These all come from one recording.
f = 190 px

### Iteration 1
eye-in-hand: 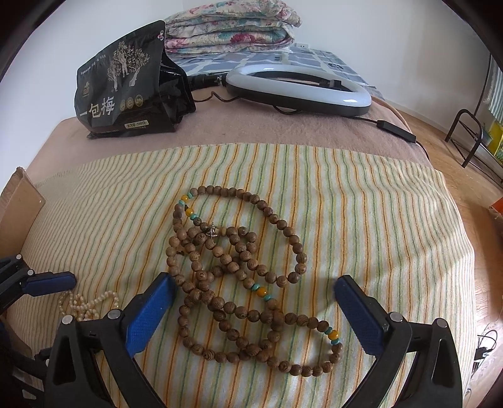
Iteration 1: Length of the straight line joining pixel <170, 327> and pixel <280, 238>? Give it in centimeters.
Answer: 8.8

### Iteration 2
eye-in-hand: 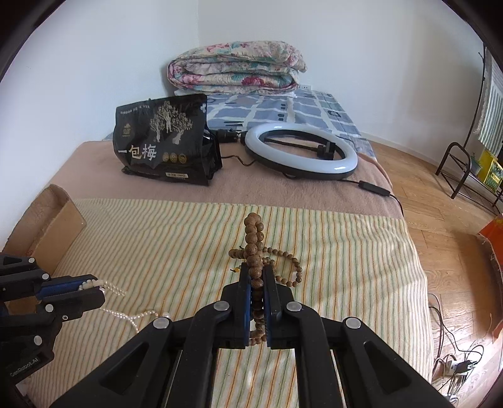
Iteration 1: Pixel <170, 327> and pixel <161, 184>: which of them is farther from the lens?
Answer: pixel <161, 184>
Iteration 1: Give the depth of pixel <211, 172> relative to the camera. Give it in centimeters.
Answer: 15.7
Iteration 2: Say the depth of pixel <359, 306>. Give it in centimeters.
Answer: 17.8
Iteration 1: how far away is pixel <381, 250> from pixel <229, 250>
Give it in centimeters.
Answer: 10.4
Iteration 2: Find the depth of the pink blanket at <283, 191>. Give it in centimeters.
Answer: 31.0
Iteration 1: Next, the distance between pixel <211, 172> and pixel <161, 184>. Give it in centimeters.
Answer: 4.5
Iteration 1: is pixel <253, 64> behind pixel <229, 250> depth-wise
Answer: Yep
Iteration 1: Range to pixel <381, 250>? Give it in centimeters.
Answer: 11.2
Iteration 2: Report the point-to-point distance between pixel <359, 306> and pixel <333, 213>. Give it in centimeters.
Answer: 14.2
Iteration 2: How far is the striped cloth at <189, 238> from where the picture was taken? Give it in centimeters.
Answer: 24.1
